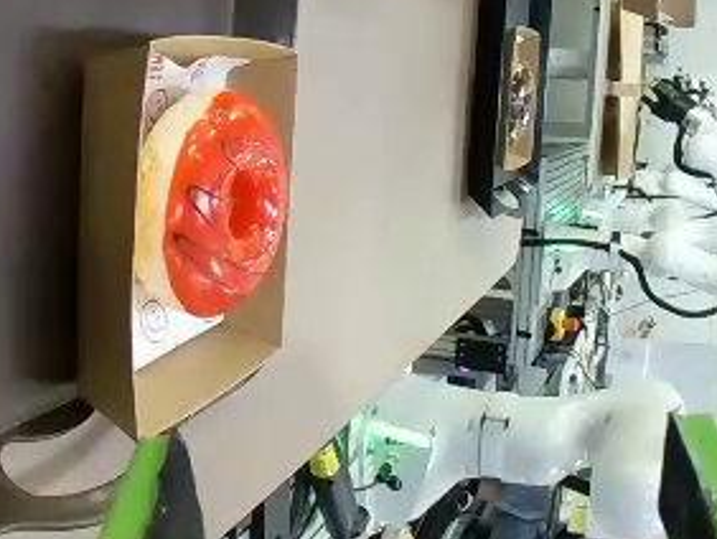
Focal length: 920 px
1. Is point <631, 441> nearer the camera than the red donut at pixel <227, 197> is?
no
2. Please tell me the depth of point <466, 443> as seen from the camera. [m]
Estimated at 1.121 metres.
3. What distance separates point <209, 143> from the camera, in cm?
I'd say 34.5 centimetres.
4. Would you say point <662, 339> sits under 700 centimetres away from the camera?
yes
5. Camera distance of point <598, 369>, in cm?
Approximately 291.2 centimetres.
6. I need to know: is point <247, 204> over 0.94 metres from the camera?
no
